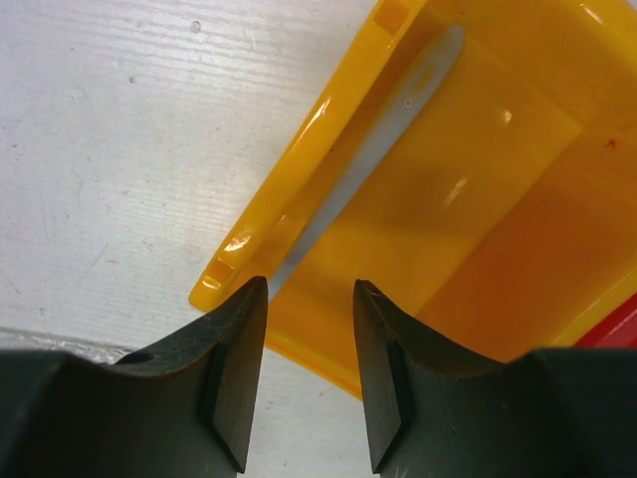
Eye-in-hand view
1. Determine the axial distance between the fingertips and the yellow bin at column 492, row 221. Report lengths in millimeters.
52mm
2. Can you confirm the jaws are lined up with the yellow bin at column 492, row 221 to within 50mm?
No
